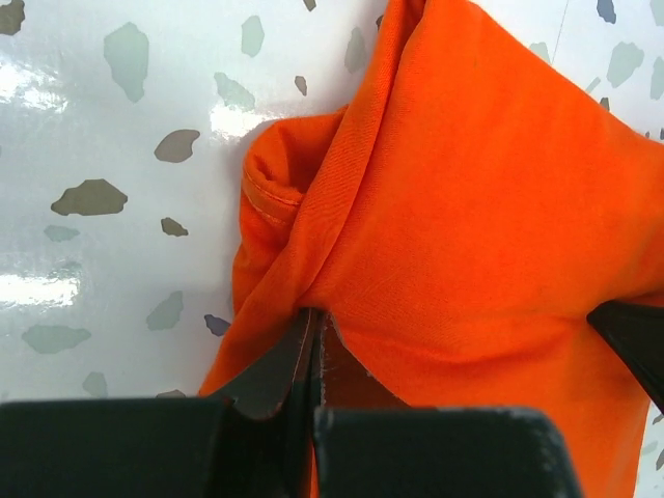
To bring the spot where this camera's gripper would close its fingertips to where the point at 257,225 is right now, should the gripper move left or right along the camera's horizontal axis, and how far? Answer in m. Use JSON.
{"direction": "left", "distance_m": 0.018}

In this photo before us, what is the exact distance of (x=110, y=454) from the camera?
0.031 meters

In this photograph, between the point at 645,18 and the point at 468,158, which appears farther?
the point at 645,18

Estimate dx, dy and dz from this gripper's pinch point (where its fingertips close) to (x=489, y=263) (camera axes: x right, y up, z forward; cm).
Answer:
(6.7, 2.0, 0.9)

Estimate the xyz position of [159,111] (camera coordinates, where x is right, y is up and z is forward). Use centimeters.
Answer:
(-5.3, 4.2, 11.8)

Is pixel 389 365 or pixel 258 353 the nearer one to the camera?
pixel 258 353

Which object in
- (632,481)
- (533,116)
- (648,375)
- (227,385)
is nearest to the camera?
(227,385)

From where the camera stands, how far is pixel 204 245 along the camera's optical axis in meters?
0.134

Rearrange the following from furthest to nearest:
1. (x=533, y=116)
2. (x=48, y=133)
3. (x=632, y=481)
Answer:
(x=632, y=481)
(x=533, y=116)
(x=48, y=133)

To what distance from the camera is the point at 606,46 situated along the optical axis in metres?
0.178

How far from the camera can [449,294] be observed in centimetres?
15.3

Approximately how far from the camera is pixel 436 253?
148mm

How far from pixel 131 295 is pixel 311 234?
6.1 centimetres

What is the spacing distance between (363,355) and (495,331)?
0.194 feet

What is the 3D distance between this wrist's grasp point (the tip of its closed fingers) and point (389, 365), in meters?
0.036

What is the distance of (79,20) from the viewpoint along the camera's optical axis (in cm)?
10.6

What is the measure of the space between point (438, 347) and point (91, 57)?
15.0 cm

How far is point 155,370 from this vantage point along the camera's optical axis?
13.8cm

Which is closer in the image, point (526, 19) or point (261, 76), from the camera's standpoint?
point (261, 76)

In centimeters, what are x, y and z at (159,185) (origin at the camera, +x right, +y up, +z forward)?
(-5.5, 2.1, 12.4)

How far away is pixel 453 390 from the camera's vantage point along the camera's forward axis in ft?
0.561

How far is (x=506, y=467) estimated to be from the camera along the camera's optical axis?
0.031m

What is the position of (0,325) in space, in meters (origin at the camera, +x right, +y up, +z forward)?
(-0.099, -0.021, 0.117)

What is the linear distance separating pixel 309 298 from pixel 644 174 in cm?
15.7

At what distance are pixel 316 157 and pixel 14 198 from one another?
0.287 ft

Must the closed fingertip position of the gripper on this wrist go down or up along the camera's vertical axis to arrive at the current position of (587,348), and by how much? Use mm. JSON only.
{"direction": "down", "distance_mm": 24}

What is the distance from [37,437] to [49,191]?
0.105 metres
